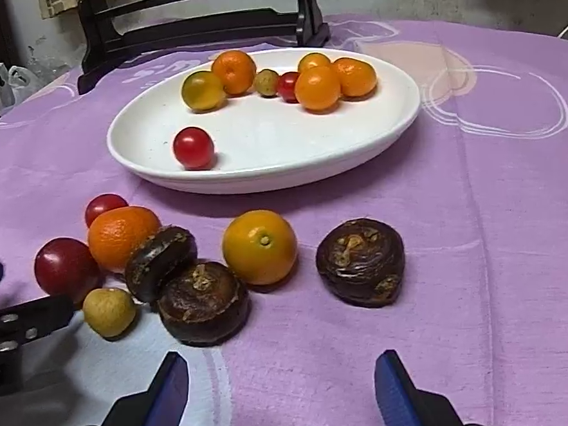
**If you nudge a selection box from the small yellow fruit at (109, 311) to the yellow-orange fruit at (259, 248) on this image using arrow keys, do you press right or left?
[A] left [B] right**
B

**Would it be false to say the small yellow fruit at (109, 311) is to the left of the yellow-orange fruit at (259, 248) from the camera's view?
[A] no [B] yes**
A

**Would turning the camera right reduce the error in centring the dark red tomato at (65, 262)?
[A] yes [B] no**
B

